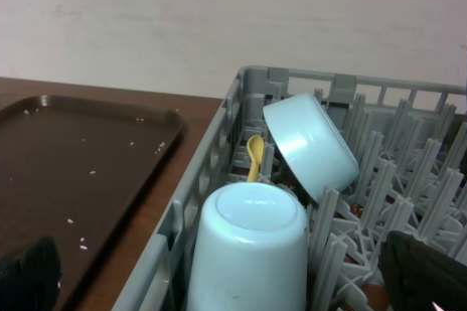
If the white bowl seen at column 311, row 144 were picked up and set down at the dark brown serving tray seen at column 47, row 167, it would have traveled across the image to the left.
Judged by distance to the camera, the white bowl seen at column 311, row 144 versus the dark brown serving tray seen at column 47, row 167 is closer.
